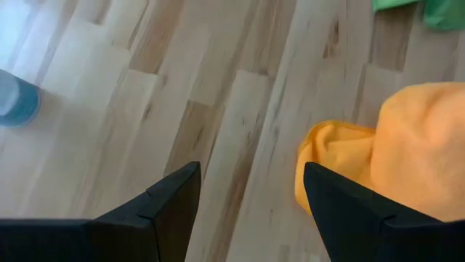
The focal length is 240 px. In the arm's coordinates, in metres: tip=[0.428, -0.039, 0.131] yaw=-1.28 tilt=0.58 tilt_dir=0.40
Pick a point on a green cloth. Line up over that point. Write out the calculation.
Green cloth: pixel (449, 18)
Where the gripper would land: (254, 182)
Gap right in the picture ~ 0.214 m
Gap up in the picture ~ 0.172 m
Picture right, in the arm's axes = (cos(yaw), sin(yaw)) = (cos(-1.28), sin(-1.28)) = (0.287, -0.958)
Picture up, in the arm's axes = (-sin(yaw), cos(yaw)) = (0.958, 0.287)
Move = gap right * picture right + gap up * picture up = 0.214 * (0.287, -0.958) + 0.172 * (0.958, 0.287) = (0.226, -0.156) m
Target = tip + move = (0.428, -0.039) + (0.226, -0.156) = (0.654, -0.195) m
Length of the move = sqrt(0.226**2 + (-0.156)**2) = 0.275 m
Already lined up (within 0.02 m)? 0.275 >= 0.02, so no
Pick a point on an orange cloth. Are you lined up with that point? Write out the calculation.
Orange cloth: pixel (402, 159)
Where the gripper would land: (254, 182)
Gap right in the picture ~ 0.130 m
Gap up in the picture ~ 0.017 m
Picture right, in the arm's axes = (cos(yaw), sin(yaw)) = (cos(-1.28), sin(-1.28)) = (0.287, -0.958)
Picture up, in the arm's axes = (-sin(yaw), cos(yaw)) = (0.958, 0.287)
Move = gap right * picture right + gap up * picture up = 0.130 * (0.287, -0.958) + 0.017 * (0.958, 0.287) = (0.054, -0.120) m
Target = tip + move = (0.428, -0.039) + (0.054, -0.120) = (0.482, -0.159) m
Length of the move = sqrt(0.054**2 + (-0.120)**2) = 0.132 m
Lined up (within 0.02 m)? 0.132 >= 0.02, so no
